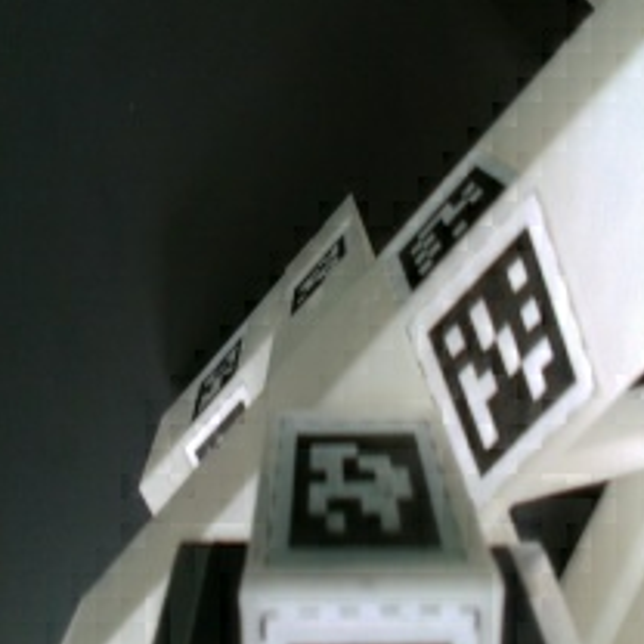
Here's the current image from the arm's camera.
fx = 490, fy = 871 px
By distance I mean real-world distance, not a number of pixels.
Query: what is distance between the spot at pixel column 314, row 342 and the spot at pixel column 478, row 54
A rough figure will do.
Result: ~0.10 m
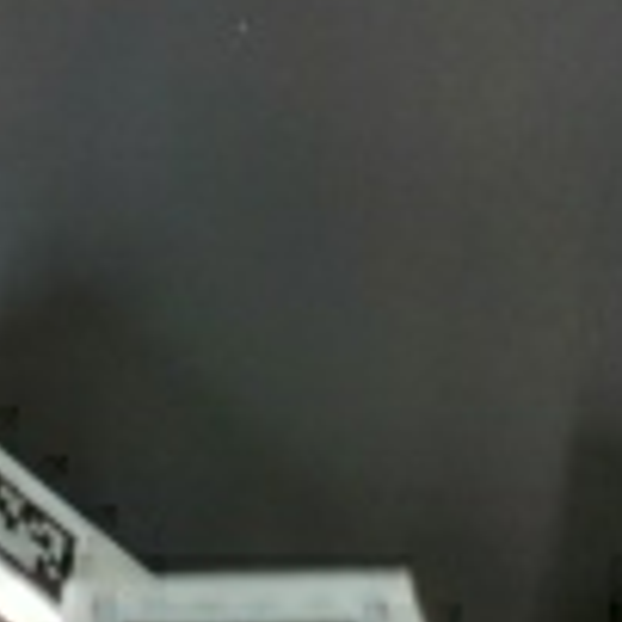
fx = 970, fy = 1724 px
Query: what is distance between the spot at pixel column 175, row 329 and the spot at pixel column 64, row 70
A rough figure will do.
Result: ~0.04 m
